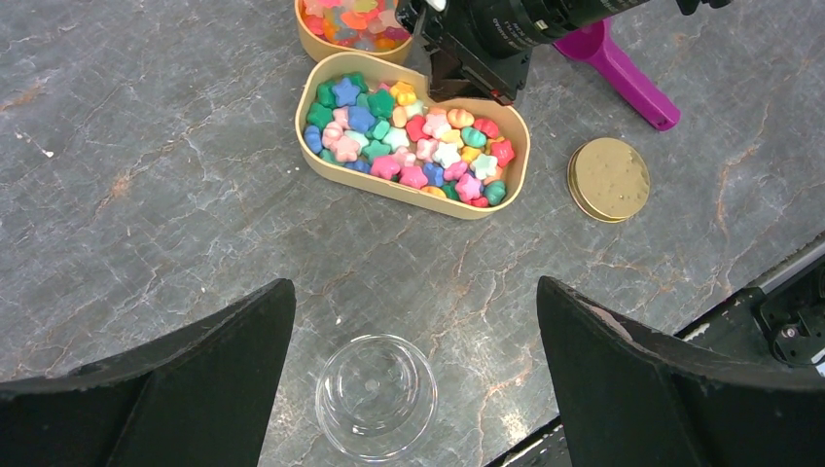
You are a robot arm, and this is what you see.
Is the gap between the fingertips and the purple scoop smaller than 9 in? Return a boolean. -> False
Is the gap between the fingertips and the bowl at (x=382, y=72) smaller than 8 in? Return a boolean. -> False
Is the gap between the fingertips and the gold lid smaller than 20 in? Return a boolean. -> True
